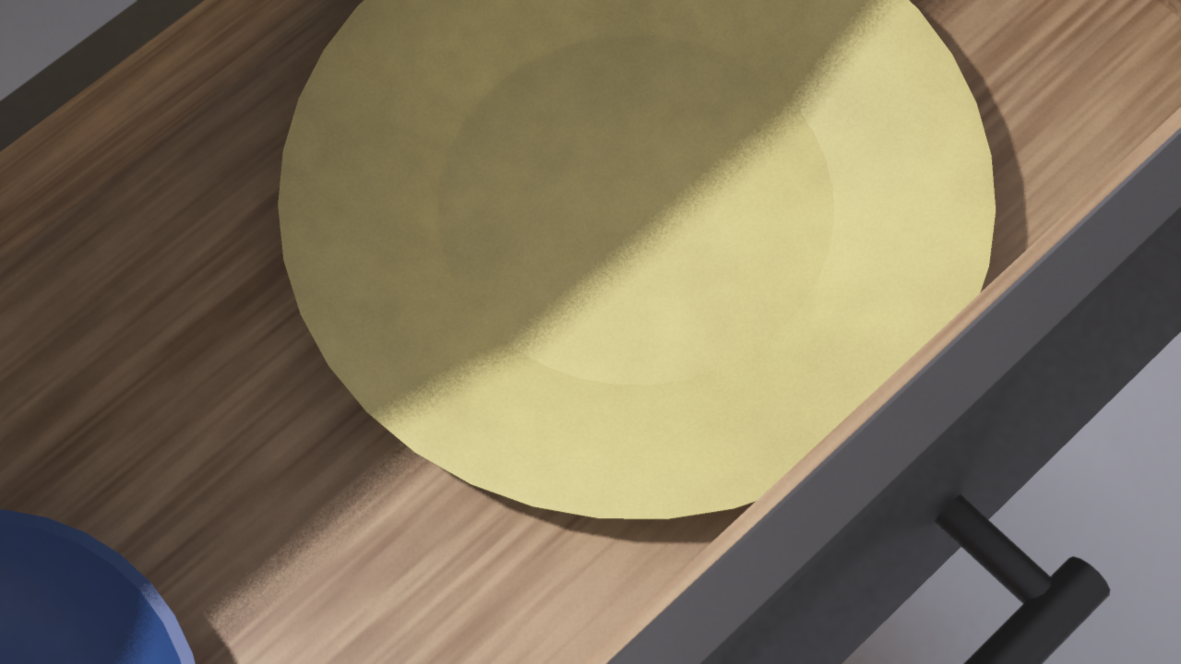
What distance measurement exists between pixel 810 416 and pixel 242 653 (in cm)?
14.9

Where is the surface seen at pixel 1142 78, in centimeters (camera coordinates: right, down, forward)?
(15.0, -6.9, 52.4)

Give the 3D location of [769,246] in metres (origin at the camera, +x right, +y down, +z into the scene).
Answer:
(0.047, -0.022, 0.500)

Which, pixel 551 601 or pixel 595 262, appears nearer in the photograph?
pixel 551 601

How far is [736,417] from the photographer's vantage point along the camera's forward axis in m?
0.473

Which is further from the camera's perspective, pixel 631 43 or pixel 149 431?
pixel 631 43

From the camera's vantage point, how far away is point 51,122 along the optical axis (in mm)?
480

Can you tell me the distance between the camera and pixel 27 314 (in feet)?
1.639

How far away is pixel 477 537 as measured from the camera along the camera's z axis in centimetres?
47.3

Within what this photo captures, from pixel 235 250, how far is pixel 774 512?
22.2 centimetres

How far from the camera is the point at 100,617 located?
1.490 feet

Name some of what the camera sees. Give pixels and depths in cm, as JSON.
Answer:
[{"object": "plate", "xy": [630, 233], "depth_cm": 50.2}]

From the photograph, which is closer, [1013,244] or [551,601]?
[551,601]

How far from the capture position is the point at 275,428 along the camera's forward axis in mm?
485

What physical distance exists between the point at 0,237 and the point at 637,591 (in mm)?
189

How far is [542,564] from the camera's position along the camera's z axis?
46.9 centimetres

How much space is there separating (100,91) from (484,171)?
101 millimetres

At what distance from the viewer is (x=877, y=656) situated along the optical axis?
0.790 meters
